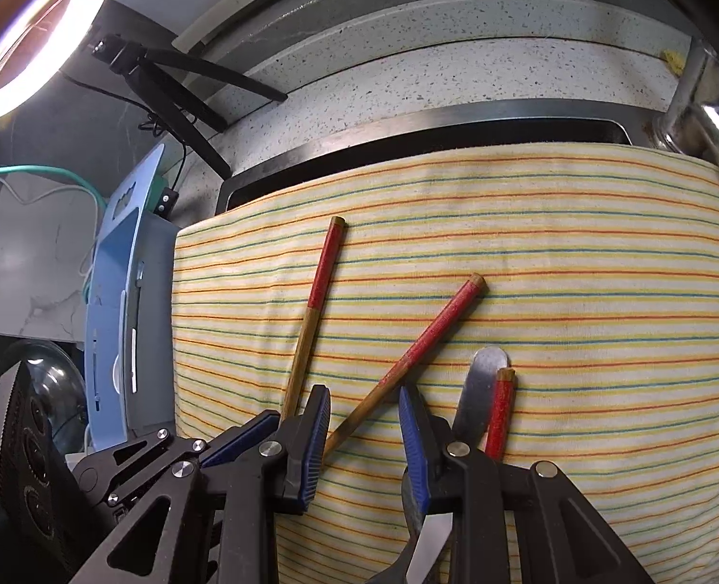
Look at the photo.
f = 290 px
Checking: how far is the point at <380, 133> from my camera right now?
19.3 centimetres
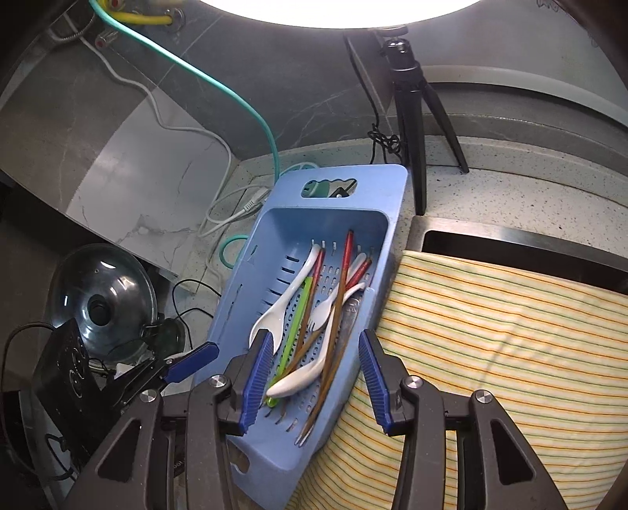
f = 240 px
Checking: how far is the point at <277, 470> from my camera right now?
16.4 centimetres
